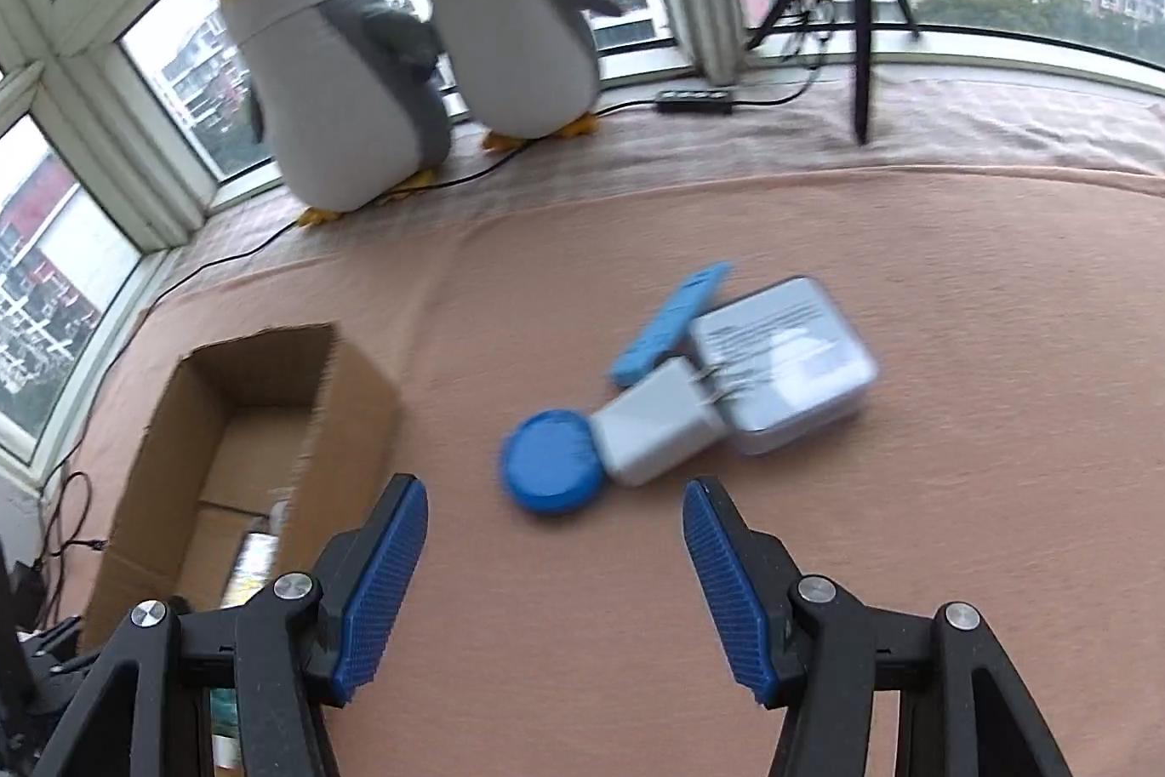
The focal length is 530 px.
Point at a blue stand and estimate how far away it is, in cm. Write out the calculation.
Location: (671, 320)
Edges: (618, 387), (724, 262)
Size in pixels = √((724 - 618)² + (387 - 262)²) = 164 px
Actual size ≈ 8.3 cm
Distance from the camera = focal length × actual size / size in pixels = 530 × 8.3 / 164 = 26.8 cm
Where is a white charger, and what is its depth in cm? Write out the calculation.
Location: (662, 426)
Edges: (600, 457), (707, 393)
Size in pixels = √((707 - 600)² + (457 - 393)²) = 125 px
Actual size ≈ 5.2 cm
Distance from the camera = focal length × actual size / size in pixels = 530 × 5.2 / 125 = 22.0 cm
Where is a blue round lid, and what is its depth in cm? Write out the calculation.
Location: (551, 460)
Edges: (501, 481), (596, 449)
Size in pixels = √((596 - 501)² + (481 - 449)²) = 100 px
Actual size ≈ 4.6 cm
Distance from the camera = focal length × actual size / size in pixels = 530 × 4.6 / 100 = 24.4 cm
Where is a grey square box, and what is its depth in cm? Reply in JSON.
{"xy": [790, 367], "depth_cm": 20.8}
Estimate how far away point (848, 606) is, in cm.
6.7
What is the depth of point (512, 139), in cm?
43.6
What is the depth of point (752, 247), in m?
0.286
